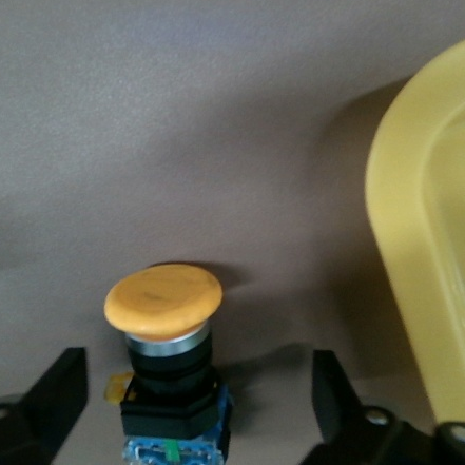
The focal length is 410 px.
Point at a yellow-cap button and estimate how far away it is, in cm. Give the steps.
Pixel: (161, 302)
Opposite edges: (105, 316), (221, 288)
Span in the image = √((221 - 105)² + (316 - 288)²) = 119 px
True span ≈ 3.7 cm
Depth = focal length · true span / span in the image = 410 · 3.7 / 119 = 12.7 cm
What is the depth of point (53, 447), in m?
0.122
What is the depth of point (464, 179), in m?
0.132
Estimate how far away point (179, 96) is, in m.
0.137
